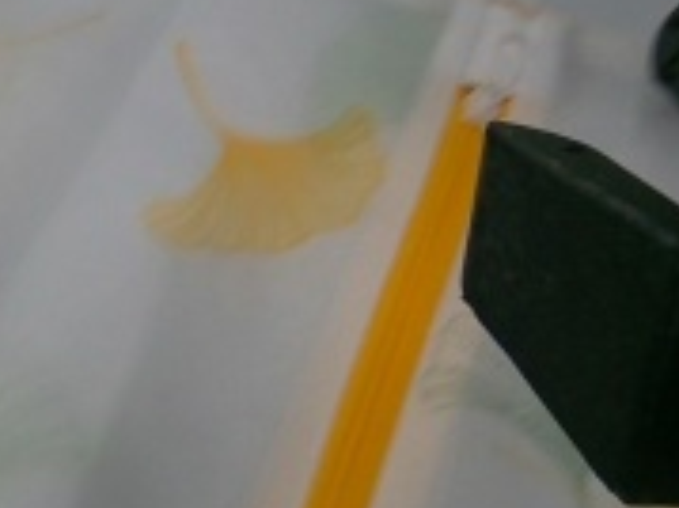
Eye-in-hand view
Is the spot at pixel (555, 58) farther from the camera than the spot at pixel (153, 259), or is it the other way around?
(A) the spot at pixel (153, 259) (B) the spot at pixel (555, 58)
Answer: (B) the spot at pixel (555, 58)
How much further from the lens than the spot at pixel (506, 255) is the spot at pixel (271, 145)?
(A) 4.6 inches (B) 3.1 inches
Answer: (B) 3.1 inches
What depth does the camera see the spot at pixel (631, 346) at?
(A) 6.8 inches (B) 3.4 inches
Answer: (B) 3.4 inches
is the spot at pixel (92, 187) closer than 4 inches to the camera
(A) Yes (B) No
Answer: (B) No
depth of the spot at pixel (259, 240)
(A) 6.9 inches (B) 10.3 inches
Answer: (A) 6.9 inches
